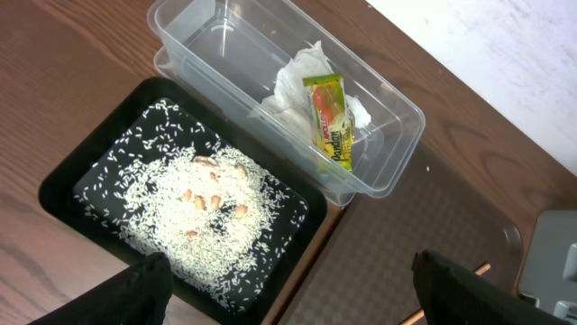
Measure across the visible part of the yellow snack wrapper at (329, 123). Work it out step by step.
Actual span: about 5.4 cm
Endpoints: (313, 126), (353, 119)
Span in pixels = sqrt((353 - 313)^2 + (126 - 119)^2) = 41 px
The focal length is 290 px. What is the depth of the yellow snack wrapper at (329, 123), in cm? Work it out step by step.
Distance from the camera = focal length * actual span / span in pixels = 290 * 5.4 / 41 = 38.2 cm
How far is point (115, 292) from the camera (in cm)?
6.7
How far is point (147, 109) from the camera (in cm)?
37.1
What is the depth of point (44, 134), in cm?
33.6
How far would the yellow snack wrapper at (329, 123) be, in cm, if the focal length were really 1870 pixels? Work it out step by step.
Distance from the camera = focal length * actual span / span in pixels = 1870 * 5.4 / 41 = 246.3 cm
